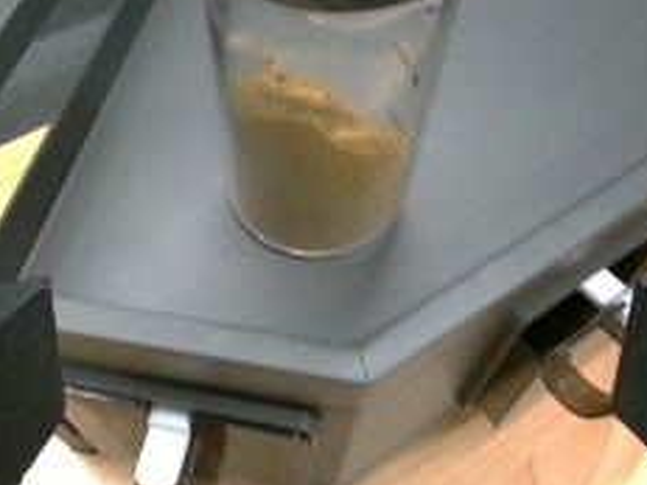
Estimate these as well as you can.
For the spot at (147, 203) versus the spot at (329, 7), closer to the camera is the spot at (329, 7).
The range from the camera to the spot at (611, 455) is 29 centimeters.
The image puts the spot at (382, 105) at a depth of 17 centimeters.
Depth-wise, of the spot at (93, 152) and the spot at (315, 248), the nearer is the spot at (315, 248).
